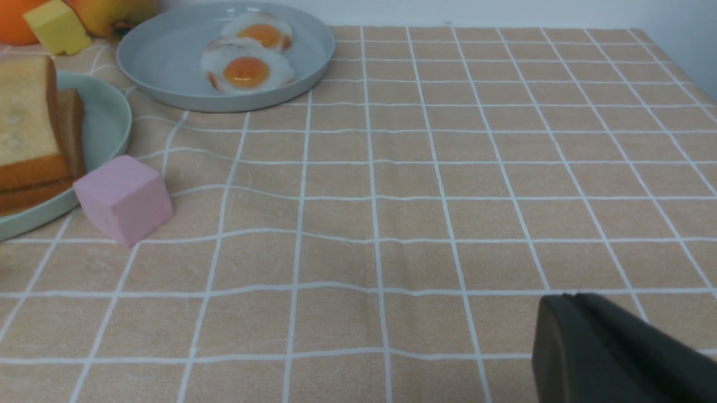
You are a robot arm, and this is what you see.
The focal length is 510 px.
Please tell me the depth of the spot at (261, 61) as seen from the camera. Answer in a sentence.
That's 0.446 m.
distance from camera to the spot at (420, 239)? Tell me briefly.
Estimated at 0.315 m.
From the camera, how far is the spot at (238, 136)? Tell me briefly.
Roughly 0.387 m from the viewpoint.
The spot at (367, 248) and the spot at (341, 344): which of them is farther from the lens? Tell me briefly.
The spot at (367, 248), I'd say.
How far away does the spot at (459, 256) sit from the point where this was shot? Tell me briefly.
Close to 0.305 m.
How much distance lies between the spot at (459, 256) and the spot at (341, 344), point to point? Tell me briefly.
Roughly 0.093 m in a straight line.
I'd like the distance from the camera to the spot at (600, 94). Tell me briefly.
Approximately 0.445 m.
